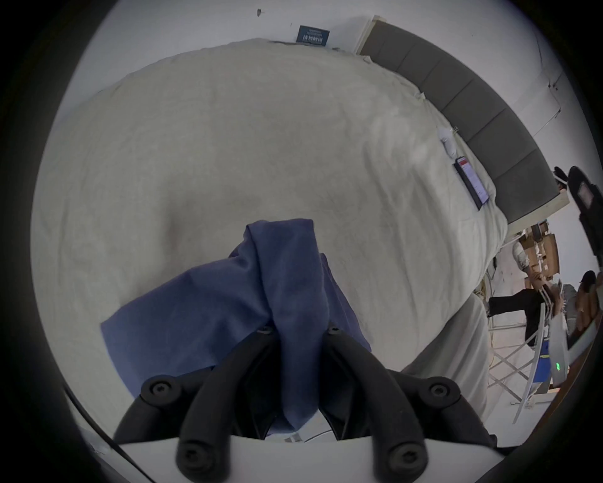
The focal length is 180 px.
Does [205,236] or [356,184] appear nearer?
[205,236]

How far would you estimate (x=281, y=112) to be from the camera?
240mm

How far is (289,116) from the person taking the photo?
0.240 meters

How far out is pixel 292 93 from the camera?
0.874 feet

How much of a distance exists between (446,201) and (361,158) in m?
0.223

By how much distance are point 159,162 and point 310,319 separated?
0.252 m

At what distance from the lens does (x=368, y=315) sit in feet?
0.618

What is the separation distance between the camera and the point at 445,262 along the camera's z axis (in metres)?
0.243

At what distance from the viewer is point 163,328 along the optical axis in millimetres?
109

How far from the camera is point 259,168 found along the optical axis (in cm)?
20.0

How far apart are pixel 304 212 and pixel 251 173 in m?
0.079

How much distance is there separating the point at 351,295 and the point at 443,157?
1.539 ft

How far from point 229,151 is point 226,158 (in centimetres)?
1.3

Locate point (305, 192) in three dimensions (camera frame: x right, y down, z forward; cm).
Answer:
(0.4, -5.9, 20.6)

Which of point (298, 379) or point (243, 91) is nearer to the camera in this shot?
point (298, 379)

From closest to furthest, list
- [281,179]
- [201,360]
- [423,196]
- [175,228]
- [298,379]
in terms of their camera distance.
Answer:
[298,379], [201,360], [175,228], [281,179], [423,196]

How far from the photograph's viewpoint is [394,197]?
0.801 feet

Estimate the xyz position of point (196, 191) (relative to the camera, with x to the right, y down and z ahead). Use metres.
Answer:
(-0.118, -0.057, 0.173)

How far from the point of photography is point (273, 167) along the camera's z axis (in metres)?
0.205

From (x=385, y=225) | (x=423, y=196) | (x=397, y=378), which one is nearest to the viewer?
(x=397, y=378)

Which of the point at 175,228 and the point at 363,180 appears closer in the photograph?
the point at 175,228

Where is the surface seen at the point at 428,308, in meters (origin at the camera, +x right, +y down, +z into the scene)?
(0.190, 0.100, 0.213)

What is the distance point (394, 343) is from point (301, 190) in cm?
22.7
